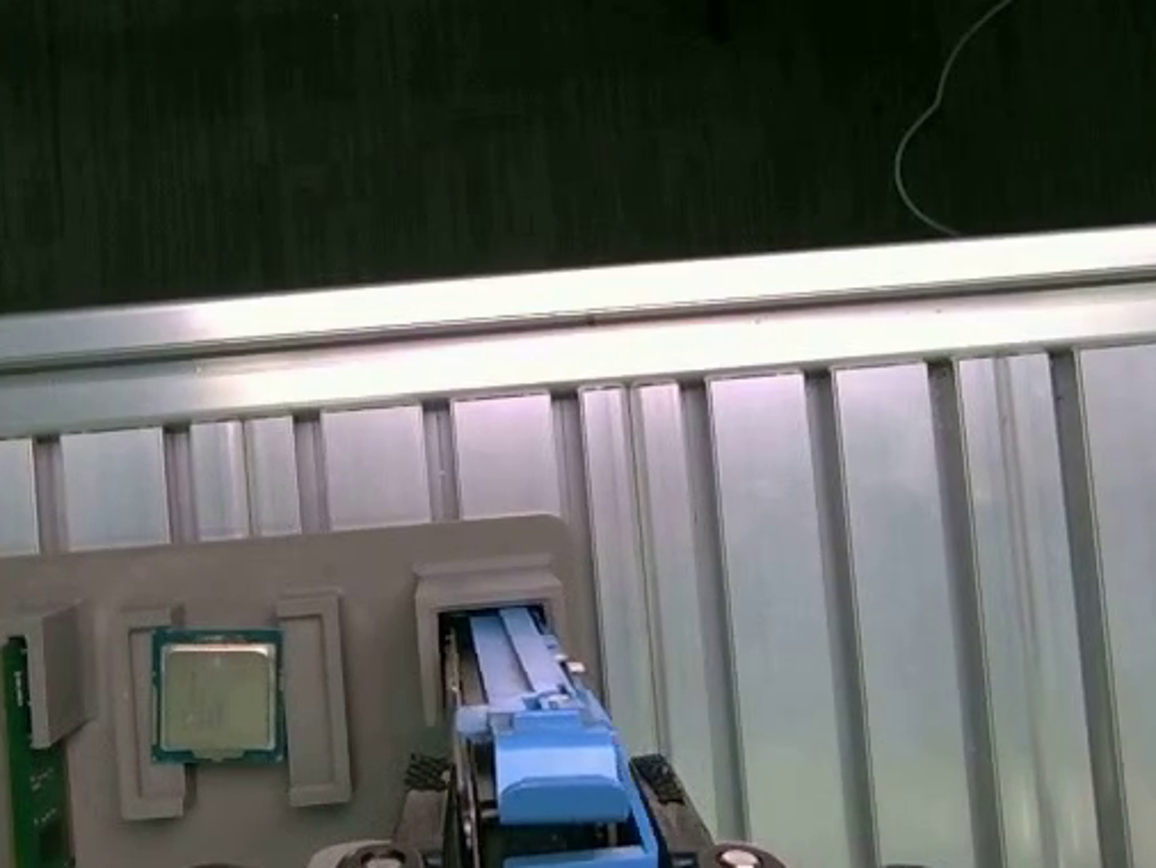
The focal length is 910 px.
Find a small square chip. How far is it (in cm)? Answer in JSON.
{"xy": [218, 677], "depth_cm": 25.3}
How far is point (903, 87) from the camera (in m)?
1.13
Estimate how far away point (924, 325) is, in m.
0.28
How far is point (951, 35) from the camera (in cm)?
113.8
